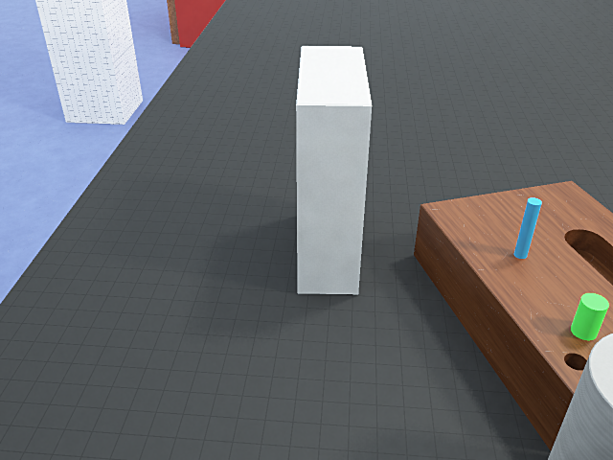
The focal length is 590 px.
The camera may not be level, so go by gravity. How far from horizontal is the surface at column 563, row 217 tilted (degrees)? about 0 degrees
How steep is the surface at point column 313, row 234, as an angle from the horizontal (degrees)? about 90 degrees
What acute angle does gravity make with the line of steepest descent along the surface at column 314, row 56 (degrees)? about 90 degrees
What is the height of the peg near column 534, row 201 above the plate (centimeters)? about 3.5 cm
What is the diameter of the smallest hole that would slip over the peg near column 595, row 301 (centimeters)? about 1.2 cm
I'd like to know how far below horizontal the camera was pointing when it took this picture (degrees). about 35 degrees
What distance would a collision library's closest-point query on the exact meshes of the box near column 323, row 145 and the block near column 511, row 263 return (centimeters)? about 3.9 cm
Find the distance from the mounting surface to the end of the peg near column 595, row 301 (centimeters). about 1.9 cm
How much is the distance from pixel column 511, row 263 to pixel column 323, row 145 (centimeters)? about 12.1 cm
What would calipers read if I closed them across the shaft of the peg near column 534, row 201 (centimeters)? about 0.7 cm
